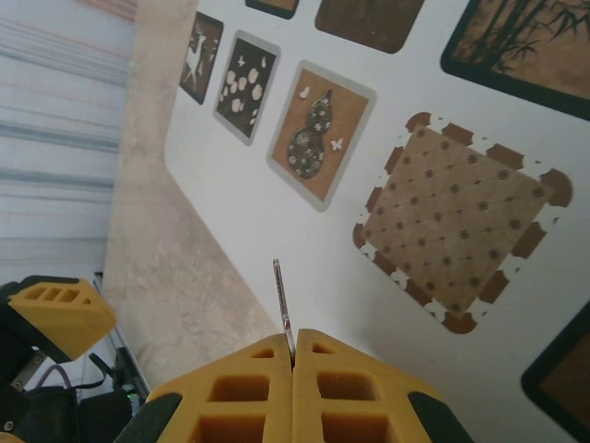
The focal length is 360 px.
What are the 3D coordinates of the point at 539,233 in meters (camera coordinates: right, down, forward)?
(0.047, 0.003, 0.068)

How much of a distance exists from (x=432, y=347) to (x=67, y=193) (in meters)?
0.69

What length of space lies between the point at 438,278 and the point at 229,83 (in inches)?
4.78

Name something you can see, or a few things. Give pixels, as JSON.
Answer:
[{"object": "thin metal key", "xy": [281, 299]}]

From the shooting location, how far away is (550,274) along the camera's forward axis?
2.61 inches

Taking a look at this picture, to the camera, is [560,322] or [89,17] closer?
[560,322]

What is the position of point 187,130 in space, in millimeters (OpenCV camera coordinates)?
(-56, -47, 192)

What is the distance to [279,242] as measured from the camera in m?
0.13

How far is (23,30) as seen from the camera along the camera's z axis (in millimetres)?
527

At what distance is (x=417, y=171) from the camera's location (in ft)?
0.29

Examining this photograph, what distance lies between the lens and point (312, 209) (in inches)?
4.57

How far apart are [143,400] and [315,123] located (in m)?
0.47

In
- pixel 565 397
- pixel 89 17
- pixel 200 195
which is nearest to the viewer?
pixel 565 397

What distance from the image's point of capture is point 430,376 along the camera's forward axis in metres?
0.08

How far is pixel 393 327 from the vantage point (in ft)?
0.30

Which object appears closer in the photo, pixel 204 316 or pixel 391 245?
pixel 391 245

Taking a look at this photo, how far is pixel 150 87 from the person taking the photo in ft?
1.60
